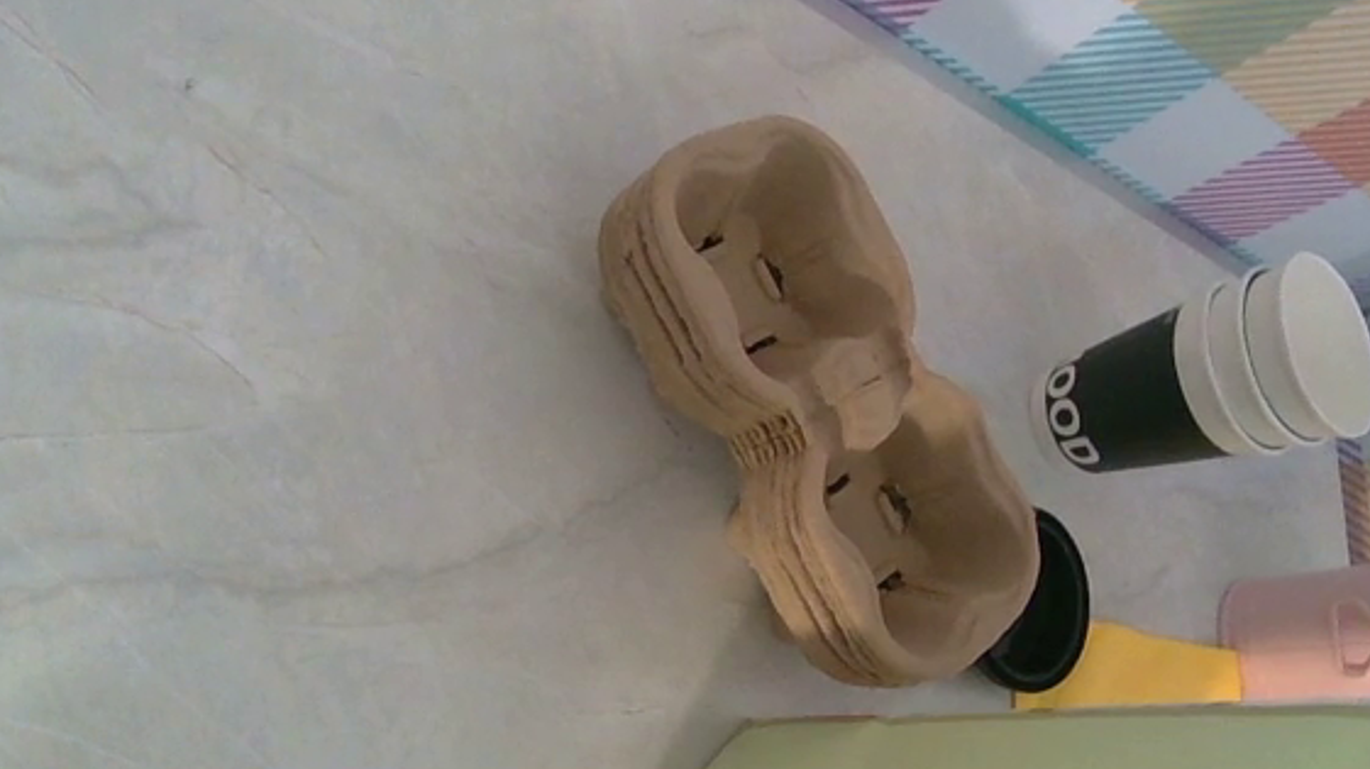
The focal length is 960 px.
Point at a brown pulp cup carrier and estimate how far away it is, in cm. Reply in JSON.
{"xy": [758, 289], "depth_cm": 38.8}
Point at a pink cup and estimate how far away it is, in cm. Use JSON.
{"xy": [1351, 631], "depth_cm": 52.9}
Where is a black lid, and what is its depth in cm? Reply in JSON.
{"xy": [1036, 655], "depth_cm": 46.5}
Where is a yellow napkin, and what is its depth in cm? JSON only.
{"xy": [1129, 667], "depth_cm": 52.7}
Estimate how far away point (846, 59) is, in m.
0.512
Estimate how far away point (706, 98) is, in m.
0.450
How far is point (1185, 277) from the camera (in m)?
0.665
